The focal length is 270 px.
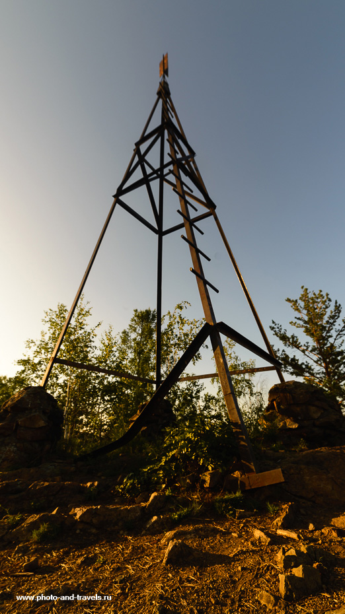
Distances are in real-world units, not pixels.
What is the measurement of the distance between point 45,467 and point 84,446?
3144mm

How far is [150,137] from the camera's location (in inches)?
316

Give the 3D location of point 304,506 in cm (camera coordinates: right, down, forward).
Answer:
(175, 266, 354)

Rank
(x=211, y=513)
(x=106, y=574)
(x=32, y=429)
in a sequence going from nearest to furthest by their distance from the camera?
(x=106, y=574)
(x=211, y=513)
(x=32, y=429)

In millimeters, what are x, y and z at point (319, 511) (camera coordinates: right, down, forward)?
(1901, 2645, 3441)

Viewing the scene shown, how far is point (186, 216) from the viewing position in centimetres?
685

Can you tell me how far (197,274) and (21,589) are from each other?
17.0 ft

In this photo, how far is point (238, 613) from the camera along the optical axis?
1.86m

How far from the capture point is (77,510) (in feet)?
11.8

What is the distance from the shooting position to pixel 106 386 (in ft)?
47.0

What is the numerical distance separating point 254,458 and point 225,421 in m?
0.94

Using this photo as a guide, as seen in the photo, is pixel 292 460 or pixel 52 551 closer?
pixel 52 551

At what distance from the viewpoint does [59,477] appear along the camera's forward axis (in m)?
4.53

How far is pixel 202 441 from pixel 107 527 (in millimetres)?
1662

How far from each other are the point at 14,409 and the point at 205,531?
14.9 ft

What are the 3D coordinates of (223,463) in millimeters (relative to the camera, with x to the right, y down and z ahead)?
(775, 2407, 4082)

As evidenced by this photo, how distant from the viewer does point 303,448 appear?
17.7 feet

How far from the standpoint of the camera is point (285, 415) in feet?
20.7

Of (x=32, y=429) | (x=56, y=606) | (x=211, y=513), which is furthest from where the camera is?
(x=32, y=429)

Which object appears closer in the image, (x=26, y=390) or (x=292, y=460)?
(x=292, y=460)

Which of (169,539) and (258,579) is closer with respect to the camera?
(258,579)

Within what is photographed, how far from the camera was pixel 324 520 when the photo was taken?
3195 mm

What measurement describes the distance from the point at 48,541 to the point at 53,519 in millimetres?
294
